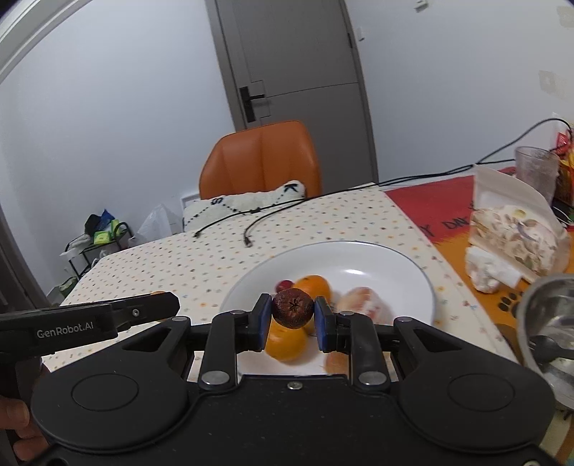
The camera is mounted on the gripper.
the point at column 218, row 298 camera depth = 34cm
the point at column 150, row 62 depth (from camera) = 129cm
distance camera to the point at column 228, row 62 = 138cm
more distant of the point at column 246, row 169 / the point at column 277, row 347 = the point at column 246, row 169
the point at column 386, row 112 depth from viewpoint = 137cm
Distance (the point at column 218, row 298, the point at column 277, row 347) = 15cm
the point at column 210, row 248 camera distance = 48cm
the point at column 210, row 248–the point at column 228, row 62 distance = 145cm
